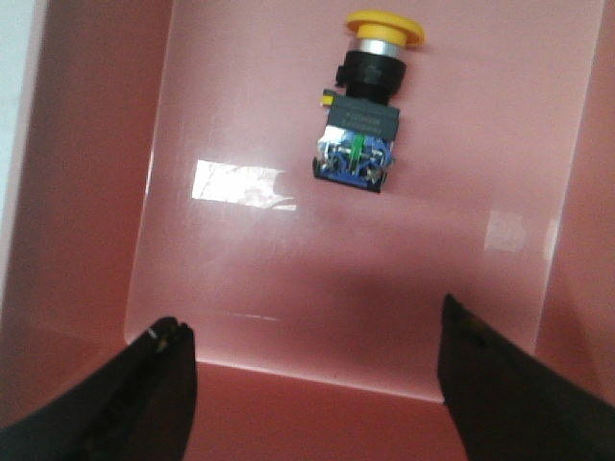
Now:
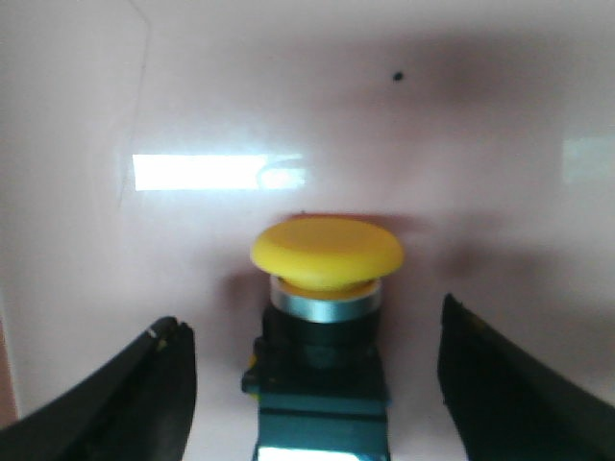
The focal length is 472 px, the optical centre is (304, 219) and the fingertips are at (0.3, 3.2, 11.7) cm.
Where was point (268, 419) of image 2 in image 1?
[335, 110]
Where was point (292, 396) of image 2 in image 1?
[350, 99]
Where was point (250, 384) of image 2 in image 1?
[328, 91]
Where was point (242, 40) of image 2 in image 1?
out of view
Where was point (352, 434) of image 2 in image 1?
[378, 125]
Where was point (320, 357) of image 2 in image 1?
[371, 76]
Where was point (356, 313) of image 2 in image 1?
[394, 54]
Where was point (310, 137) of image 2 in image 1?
out of view
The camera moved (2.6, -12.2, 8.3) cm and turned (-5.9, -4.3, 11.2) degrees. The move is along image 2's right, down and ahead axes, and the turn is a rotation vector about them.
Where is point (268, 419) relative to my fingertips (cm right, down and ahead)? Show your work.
In image 1: (335, 110)
Lens distortion: small
Corrected for the turn = (335, 110) rotated by (5.9, 4.3, -11.2) degrees = (345, 49)
Shift in y = 49 − 419 = -370 px
Pixels from centre = 49 − 219 = -170 px
Depth = (focal length × move down − pixels from centre × move ahead) / shift = (472 × (-12.2) − (-170) × 8.3) / (-370) = (-5758.4 − (-1411)) / (-370) = -4347.4 / (-370) = 11.7 cm
Right of the camera = (x − centre x) × depth / focal length = (268 − 304) × 11.7 / 472 = -0.9 cm
Down from the camera = (y − centre y) × depth / focal length = (419 − 219) × 11.7 / 472 = 5.0 cm
Offset = (right, down, depth) − fingertips = (-0.9, 5.0, 11.7) − (0.3, 3.2, 11.7) = (-1.2, 1.8, 0.0) cm
Between the fingers? maybe
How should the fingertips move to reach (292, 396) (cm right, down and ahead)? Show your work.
In image 1: (350, 99)
Lens distortion: small
Corrected for the turn = (350, 99) rotated by (5.9, 4.3, -11.2) degrees = (358, 34)
Shift in y = 34 − 396 = -362 px
Pixels from centre = 34 − 219 = -185 px
Depth = (focal length × move down − pixels from centre × move ahead) / shift = (472 × (-12.2) − (-185) × 8.3) / (-362) = (-5758.4 − (-1535.5)) / (-362) = -4222.9 / (-362) = 11.7 cm
Right of the camera = (x − centre x) × depth / focal length = (292 − 304) × 11.7 / 472 = -0.3 cm
Down from the camera = (y − centre y) × depth / focal length = (396 − 219) × 11.7 / 472 = 4.4 cm
Offset = (right, down, depth) − fingertips = (-0.3, 4.4, 11.7) − (0.3, 3.2, 11.7) = (-0.6, 1.2, 0.0) cm
Between the fingers? maybe
